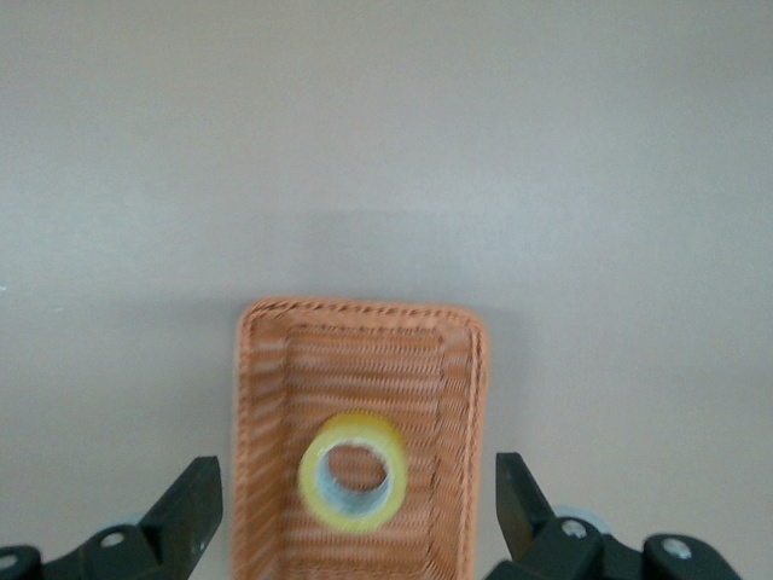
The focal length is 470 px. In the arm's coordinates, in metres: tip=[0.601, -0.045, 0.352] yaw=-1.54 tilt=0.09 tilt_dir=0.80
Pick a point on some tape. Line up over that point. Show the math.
Tape: pixel (347, 510)
Where the gripper would land: (397, 331)
Gap right in the image ≈ -0.054 m
Gap up in the image ≈ -0.190 m
Image right, in the arm's axes = (cos(yaw), sin(yaw)) = (cos(-1.54), sin(-1.54)) = (0.031, -1.000)
Image up, in the arm's axes = (-sin(yaw), cos(yaw)) = (1.000, 0.031)
Move = gap right × image right + gap up × image up = -0.054 × (0.031, -1.000) + (-0.190) × (1.000, 0.031) = (-0.192, 0.048) m
Goal = tip + move = (0.601, -0.045) + (-0.192, 0.048) = (0.409, 0.003) m
Length of the move = √((-0.192)² + 0.048²) = 0.198 m
Lined up to begin with (within 0.02 m)? 0.198 ≥ 0.02, so no
